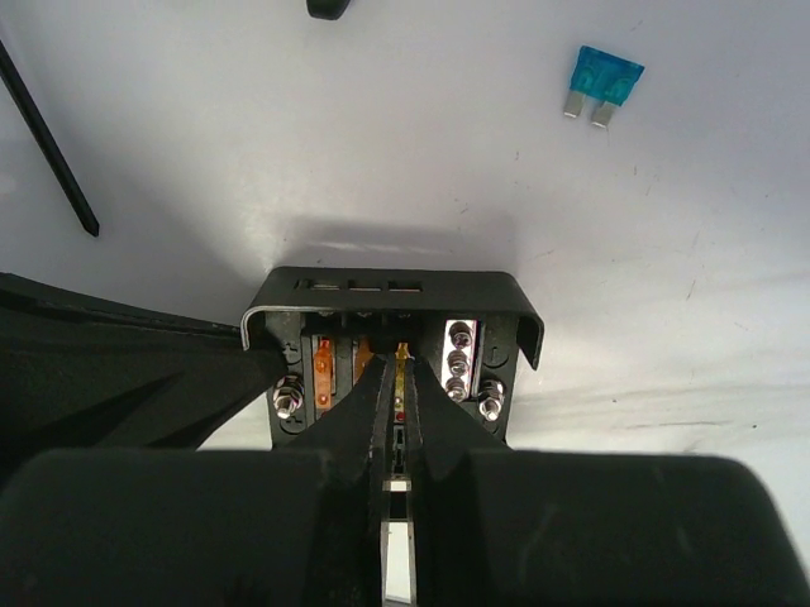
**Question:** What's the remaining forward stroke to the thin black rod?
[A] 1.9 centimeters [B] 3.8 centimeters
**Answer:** [B] 3.8 centimeters

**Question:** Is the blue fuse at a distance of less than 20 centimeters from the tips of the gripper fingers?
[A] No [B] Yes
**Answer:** [B] Yes

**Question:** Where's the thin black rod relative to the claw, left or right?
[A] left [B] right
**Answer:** [A] left

